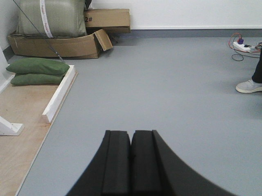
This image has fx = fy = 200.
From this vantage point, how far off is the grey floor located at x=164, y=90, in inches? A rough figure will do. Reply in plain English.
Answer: The depth of the grey floor located at x=164, y=90 is 66 in.
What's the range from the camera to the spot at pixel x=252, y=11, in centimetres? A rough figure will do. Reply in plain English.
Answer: The spot at pixel x=252, y=11 appears at a camera distance of 235 cm.
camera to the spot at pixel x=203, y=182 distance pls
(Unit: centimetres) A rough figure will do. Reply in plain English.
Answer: The distance between the lens and the spot at pixel x=203, y=182 is 8 cm.
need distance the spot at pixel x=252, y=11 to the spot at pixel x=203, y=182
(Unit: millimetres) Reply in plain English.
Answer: The 3D distance between the spot at pixel x=252, y=11 and the spot at pixel x=203, y=182 comes to 2826 mm.
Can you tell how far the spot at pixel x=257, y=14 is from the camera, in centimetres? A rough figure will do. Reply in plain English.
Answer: The camera sees the spot at pixel x=257, y=14 at a depth of 238 cm.
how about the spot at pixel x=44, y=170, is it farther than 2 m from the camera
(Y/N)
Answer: N.
